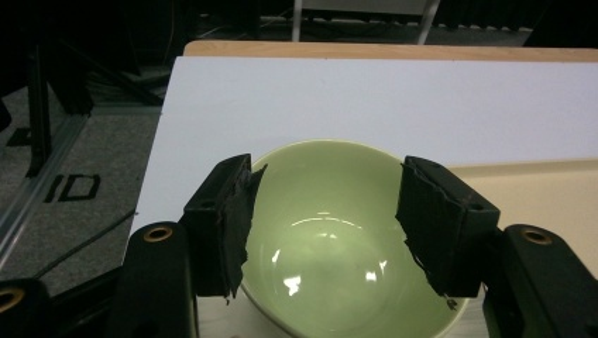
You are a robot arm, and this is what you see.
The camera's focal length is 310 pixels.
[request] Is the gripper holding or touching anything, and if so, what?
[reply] The gripper's fingers are around a bowl and appear to be gripping it.
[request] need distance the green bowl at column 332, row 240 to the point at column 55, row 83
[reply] That's roughly 134.8 cm.
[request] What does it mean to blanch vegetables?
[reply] Boil briefly, then cool in ice water
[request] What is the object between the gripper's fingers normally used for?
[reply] Holding or serving food
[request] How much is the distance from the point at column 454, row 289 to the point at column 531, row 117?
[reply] They're about 39.0 cm apart.
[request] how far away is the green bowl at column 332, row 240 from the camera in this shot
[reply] The green bowl at column 332, row 240 sits about 22.1 cm away.
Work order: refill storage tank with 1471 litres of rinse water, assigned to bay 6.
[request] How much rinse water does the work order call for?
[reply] The work order calls for 1471 litres of rinse water.
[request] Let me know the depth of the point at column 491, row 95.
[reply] 39.9 cm, roughly.
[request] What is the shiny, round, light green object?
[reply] It is a bowl.
